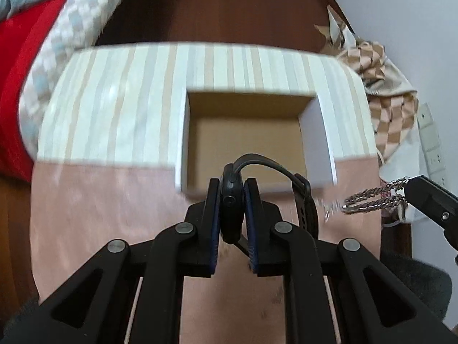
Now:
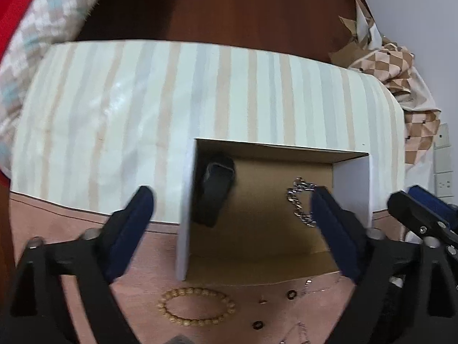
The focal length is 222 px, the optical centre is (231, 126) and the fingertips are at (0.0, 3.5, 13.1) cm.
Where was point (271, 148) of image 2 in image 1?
[242, 94]
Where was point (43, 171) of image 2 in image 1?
[69, 138]
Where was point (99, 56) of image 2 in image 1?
[117, 55]
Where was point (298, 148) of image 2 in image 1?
[264, 94]
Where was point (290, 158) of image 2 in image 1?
[264, 113]
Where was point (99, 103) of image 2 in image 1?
[117, 86]
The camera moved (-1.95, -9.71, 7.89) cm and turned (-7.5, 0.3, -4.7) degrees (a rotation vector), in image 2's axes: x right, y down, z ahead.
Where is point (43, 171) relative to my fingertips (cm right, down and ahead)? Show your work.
Same point in image 1: (69, 138)
Lens distortion: too large to triangulate
Depth: about 20.3 cm
Right of the camera: about -23.9 cm
Down from the camera: about 5.7 cm
From the fingertips = (right, down, depth) - fingertips = (-23.9, 5.7, 20.3) - (0.0, 3.5, 13.1) = (-23.9, 2.2, 7.2) cm
If I closed now, would that point be between the fingertips? no
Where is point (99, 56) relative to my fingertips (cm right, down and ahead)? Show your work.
Same point in image 1: (117, 55)
Lens distortion: too large to triangulate
Depth: about 25.3 cm
Right of the camera: about -17.9 cm
Down from the camera: about -9.5 cm
From the fingertips = (right, down, depth) - fingertips = (-17.9, -9.5, 25.3) - (0.0, 3.5, 13.1) = (-17.9, -13.0, 12.2) cm
If I closed now, would that point be between the fingertips? no
